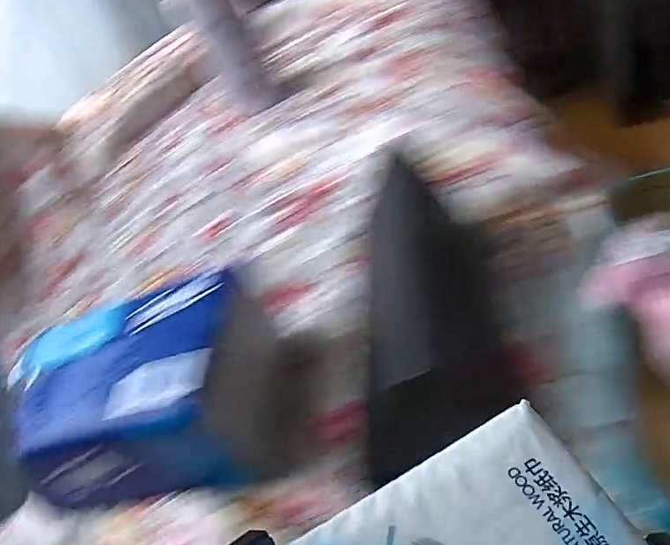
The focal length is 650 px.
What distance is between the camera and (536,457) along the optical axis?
0.11 metres

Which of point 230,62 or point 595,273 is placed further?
point 230,62

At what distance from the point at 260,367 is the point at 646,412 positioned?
6.22 inches

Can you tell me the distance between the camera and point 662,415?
0.22m

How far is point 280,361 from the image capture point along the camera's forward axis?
0.967 ft

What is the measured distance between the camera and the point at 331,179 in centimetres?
43.8

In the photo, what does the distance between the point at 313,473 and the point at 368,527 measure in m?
0.16

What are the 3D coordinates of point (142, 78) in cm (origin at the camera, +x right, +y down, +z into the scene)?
(-23.8, -23.8, 75.3)

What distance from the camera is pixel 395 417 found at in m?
0.23

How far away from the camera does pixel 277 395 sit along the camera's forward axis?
0.28 metres

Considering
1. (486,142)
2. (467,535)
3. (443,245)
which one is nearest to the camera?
(467,535)

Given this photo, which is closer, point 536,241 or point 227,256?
point 536,241

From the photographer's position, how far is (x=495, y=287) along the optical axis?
278 millimetres

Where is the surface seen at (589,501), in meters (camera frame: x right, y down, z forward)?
(0.043, 0.039, 0.102)

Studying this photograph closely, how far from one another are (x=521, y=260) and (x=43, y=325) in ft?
1.21

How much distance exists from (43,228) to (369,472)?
461mm

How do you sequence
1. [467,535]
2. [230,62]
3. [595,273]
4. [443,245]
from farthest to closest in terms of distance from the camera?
[230,62]
[595,273]
[443,245]
[467,535]

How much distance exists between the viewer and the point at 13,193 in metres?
0.59

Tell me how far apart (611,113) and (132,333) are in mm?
994

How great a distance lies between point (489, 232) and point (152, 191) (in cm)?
34.5

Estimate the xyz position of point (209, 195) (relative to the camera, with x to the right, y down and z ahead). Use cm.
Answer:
(-9.7, -6.1, 50.3)

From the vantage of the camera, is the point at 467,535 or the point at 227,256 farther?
the point at 227,256

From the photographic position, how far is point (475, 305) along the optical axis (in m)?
0.24
